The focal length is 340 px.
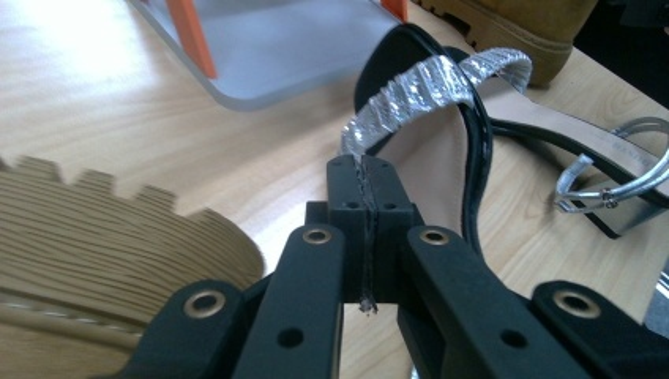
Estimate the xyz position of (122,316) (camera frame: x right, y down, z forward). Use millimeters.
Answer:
(-56, 34, 91)

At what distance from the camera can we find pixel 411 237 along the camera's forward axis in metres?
0.08

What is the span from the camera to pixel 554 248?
10.10 inches

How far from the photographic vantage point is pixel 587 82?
43.8cm

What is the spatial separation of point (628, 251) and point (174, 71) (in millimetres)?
389

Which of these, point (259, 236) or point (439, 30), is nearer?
point (259, 236)

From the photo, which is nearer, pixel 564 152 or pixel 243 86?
pixel 243 86

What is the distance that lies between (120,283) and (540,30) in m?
0.42

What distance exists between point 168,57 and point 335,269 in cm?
27.0

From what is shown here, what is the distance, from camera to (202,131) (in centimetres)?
23.6

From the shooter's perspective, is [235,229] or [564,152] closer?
[235,229]

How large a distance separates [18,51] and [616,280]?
1.513ft

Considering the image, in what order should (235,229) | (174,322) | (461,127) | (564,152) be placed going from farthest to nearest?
(564,152) > (461,127) > (235,229) > (174,322)

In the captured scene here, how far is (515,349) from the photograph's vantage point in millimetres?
48

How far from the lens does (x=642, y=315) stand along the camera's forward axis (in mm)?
242

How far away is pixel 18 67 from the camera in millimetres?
228

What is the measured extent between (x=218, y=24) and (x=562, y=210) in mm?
319

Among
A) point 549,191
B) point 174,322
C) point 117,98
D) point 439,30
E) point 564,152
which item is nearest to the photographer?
point 174,322

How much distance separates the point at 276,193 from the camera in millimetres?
223

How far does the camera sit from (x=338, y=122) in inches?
10.86

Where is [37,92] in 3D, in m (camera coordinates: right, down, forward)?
(-0.192, -0.062, 0.220)

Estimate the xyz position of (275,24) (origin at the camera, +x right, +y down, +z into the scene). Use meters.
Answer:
(-0.053, -0.153, 0.317)

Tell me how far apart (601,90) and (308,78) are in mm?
397
